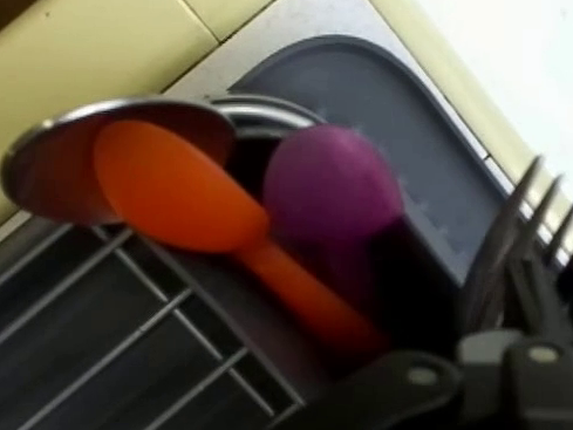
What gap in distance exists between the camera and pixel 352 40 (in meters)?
0.312

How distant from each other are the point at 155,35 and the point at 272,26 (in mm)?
46

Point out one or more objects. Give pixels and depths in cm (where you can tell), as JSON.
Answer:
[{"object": "purple spoon", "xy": [333, 184], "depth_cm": 19.6}, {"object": "fork", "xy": [485, 291]}, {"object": "orange spoon", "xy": [174, 191], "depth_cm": 19.1}]

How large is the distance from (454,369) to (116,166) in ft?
0.313

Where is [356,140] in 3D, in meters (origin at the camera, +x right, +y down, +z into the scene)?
(0.015, -0.016, 0.186)

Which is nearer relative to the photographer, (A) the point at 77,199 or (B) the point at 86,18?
(A) the point at 77,199

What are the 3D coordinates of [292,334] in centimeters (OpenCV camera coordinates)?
(0.2, 3.4, 24.8)

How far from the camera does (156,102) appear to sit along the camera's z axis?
6.71 inches

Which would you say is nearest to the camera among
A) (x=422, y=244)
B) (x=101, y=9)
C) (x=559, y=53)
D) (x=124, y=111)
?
(x=124, y=111)

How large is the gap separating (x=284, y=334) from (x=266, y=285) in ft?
0.048

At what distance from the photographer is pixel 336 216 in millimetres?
204

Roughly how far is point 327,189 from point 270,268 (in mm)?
47

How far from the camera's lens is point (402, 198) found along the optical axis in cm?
20.8

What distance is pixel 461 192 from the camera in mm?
325

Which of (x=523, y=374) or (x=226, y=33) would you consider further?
(x=226, y=33)

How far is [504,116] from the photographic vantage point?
0.384m

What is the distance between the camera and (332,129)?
0.603ft

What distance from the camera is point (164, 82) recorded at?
35.4 centimetres
